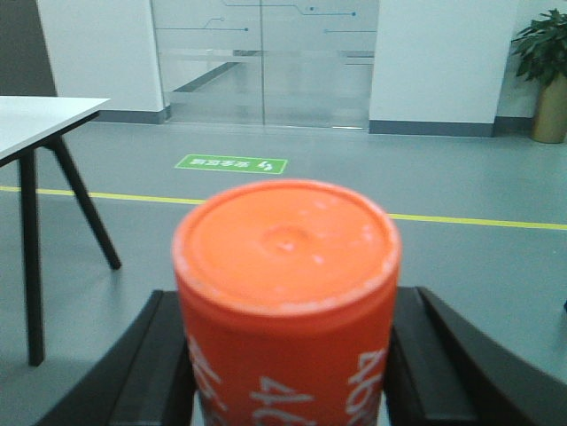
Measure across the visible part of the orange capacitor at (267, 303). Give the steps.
Real size ≈ 4.0 cm
Opposite edges: (180, 303), (394, 303)
Size in the image = 394 - 180 = 214 px
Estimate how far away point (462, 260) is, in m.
1.886
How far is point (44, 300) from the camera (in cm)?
169.6
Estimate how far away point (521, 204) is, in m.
2.370
